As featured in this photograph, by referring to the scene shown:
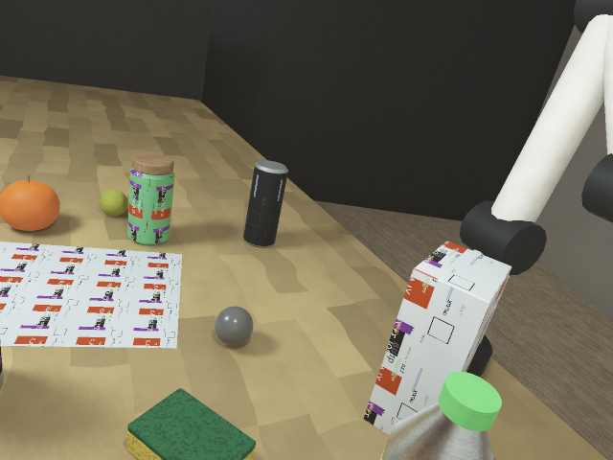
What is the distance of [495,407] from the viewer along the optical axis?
233mm

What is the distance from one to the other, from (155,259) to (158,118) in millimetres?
907

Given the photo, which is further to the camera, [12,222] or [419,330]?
[12,222]

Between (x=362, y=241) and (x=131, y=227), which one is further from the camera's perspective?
(x=362, y=241)

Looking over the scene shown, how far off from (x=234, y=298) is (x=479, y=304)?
0.330 metres

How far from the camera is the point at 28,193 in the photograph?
23.74 inches

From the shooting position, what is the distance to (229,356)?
0.481 m

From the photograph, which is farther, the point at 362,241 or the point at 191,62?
the point at 362,241

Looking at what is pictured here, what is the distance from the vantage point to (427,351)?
1.252ft

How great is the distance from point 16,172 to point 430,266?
0.774 metres

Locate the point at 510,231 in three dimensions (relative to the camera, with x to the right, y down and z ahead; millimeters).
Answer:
(207, 1, 455)

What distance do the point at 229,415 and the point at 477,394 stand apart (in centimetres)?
24.9

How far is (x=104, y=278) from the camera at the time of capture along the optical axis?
567mm

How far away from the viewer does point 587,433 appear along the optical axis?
1.672 m

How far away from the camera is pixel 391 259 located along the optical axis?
8.998ft

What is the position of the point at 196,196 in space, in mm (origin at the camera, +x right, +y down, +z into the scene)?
(-214, -65, 877)

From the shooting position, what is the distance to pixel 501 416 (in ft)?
1.575
